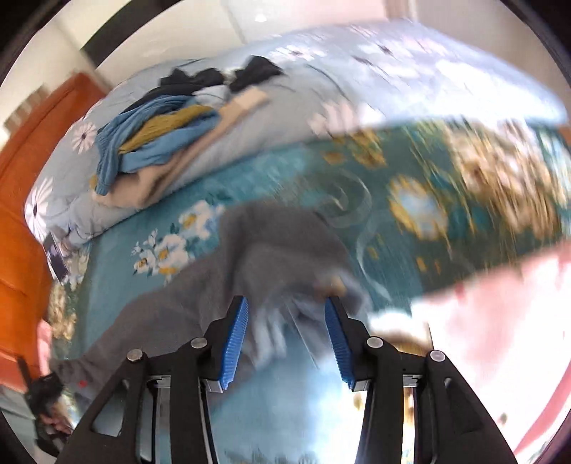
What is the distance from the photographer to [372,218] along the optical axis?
237 mm

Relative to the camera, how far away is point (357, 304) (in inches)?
7.49

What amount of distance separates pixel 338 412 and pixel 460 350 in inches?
4.90

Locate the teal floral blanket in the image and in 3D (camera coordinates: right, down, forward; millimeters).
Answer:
(410, 200), at (151, -56, 229)

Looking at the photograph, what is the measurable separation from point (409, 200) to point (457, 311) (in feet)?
0.48

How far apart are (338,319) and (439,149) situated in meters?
0.31

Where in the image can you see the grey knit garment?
(271, 250)

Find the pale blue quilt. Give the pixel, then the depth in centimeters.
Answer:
(321, 89), 30.8 centimeters

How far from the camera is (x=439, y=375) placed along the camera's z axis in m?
0.05

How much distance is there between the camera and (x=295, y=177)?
0.30 meters

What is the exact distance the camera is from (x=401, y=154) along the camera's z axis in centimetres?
25.8

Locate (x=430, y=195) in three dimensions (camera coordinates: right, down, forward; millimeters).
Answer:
(180, -63, 222)

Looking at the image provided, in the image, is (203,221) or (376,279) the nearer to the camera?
(376,279)

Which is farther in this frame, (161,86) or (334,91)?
(161,86)

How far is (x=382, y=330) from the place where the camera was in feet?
0.61

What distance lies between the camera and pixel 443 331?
136mm

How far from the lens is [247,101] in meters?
0.33

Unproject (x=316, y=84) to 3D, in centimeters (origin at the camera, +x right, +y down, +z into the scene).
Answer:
(5.7, -29.5, 31.7)

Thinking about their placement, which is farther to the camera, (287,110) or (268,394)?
(287,110)

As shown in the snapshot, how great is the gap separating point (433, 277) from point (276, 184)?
0.23 metres
